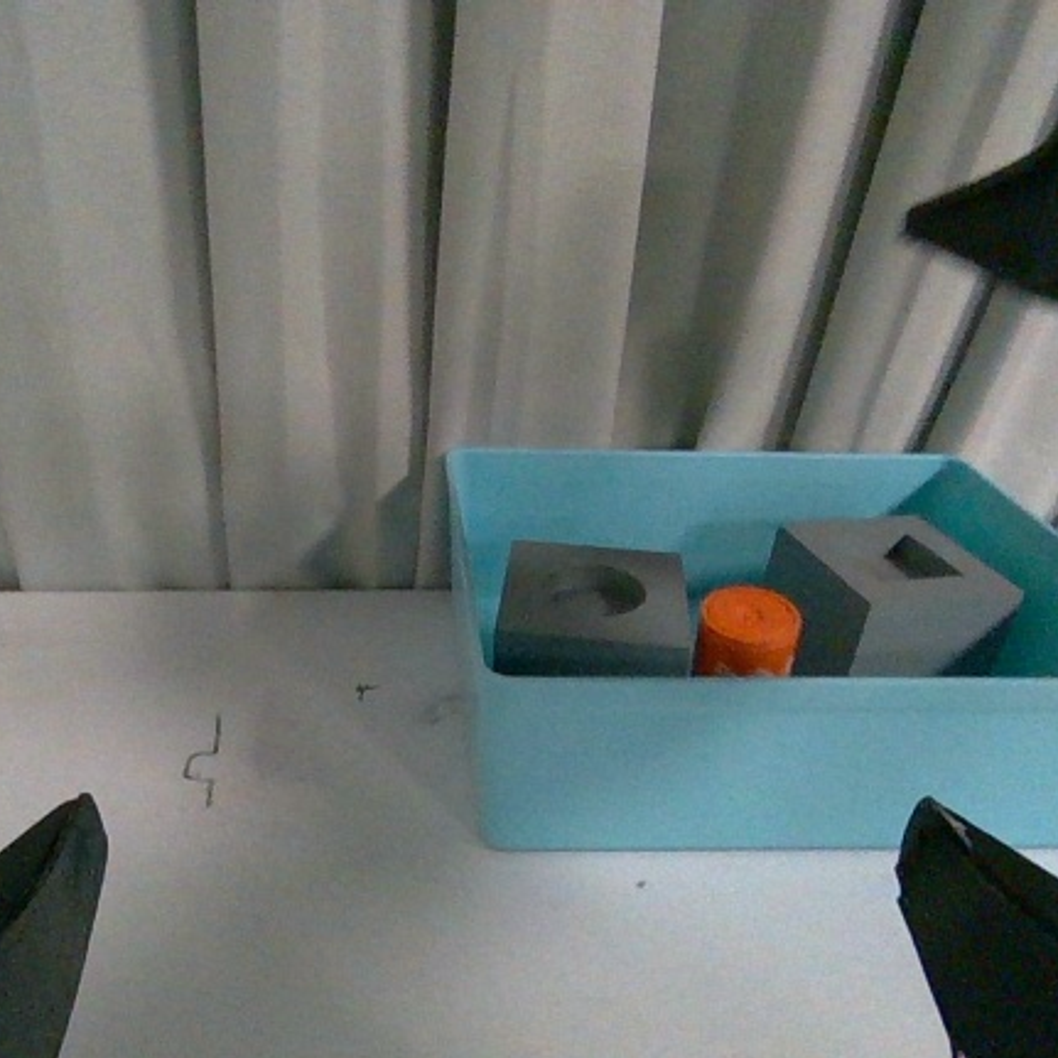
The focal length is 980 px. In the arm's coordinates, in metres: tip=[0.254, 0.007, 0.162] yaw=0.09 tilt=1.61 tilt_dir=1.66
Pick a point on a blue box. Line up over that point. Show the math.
Blue box: pixel (1044, 749)
Where the gripper would land: below the image
Error right in the image ≈ 0.272 m
Error up in the image ≈ 0.254 m
Image right, in the arm's axes = (cos(yaw), sin(yaw)) = (cos(0.09), sin(0.09)) = (0.996, 0.090)
Image up, in the arm's axes = (-sin(yaw), cos(yaw)) = (-0.090, 0.996)
Move = error right × image right + error up × image up = 0.272 × (0.996, 0.090) + 0.254 × (-0.090, 0.996) = (0.248, 0.277) m
Target = tip + move = (0.254, 0.007) + (0.248, 0.277) = (0.502, 0.284) m
Distance to move = √(0.248² + 0.277²) = 0.372 m
Lined up before the move (within 0.02 m)? 0.372 ≥ 0.02, so no
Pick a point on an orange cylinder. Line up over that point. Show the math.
Orange cylinder: pixel (749, 627)
Where the gripper would land: below the image
Error right in the image ≈ 0.161 m
Error up in the image ≈ 0.315 m
Image right, in the arm's axes = (cos(yaw), sin(yaw)) = (cos(0.09), sin(0.09)) = (0.996, 0.090)
Image up, in the arm's axes = (-sin(yaw), cos(yaw)) = (-0.090, 0.996)
Move = error right × image right + error up × image up = 0.161 × (0.996, 0.090) + 0.315 × (-0.090, 0.996) = (0.132, 0.328) m
Target = tip + move = (0.254, 0.007) + (0.132, 0.328) = (0.386, 0.335) m
Distance to move = √(0.132² + 0.328²) = 0.354 m
Lined up before the move (within 0.02 m)? 0.354 ≥ 0.02, so no
